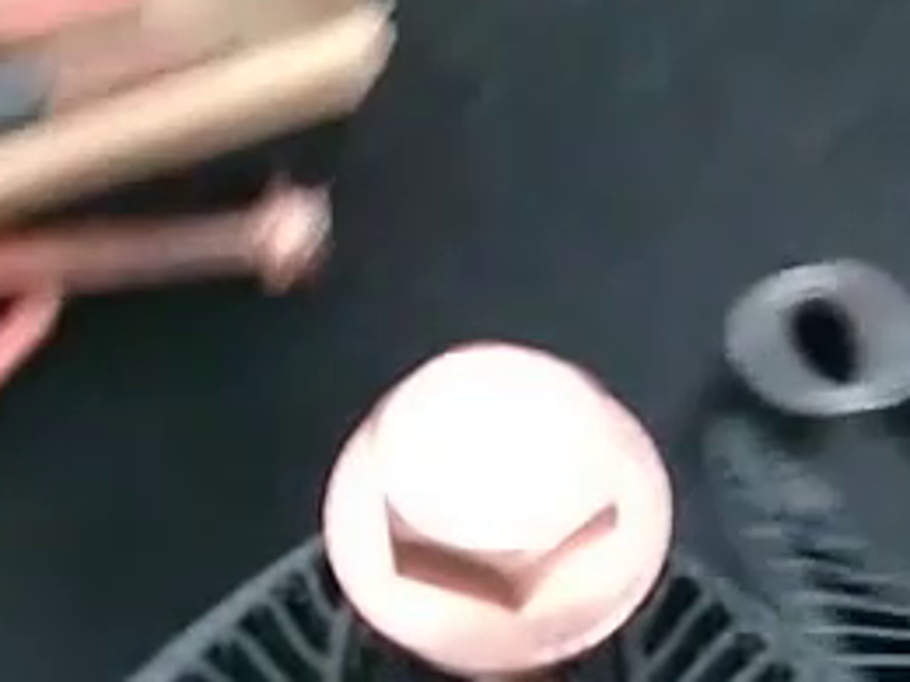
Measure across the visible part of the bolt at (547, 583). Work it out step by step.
True size: about 1.9 cm
Edges: (414, 655), (670, 518)
Apparent size = sqrt((670 - 414)^2 + (655 - 518)^2) = 290 px
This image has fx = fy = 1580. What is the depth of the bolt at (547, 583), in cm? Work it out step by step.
Depth = focal length * true size / apparent size = 1580 * 1.9 / 290 = 10.4 cm
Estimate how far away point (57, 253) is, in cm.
27.6
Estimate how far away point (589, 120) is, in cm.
30.3
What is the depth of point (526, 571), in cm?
10.2
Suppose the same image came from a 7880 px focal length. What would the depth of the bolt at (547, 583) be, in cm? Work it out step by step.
Depth = focal length * true size / apparent size = 7880 * 1.9 / 290 = 51.6 cm
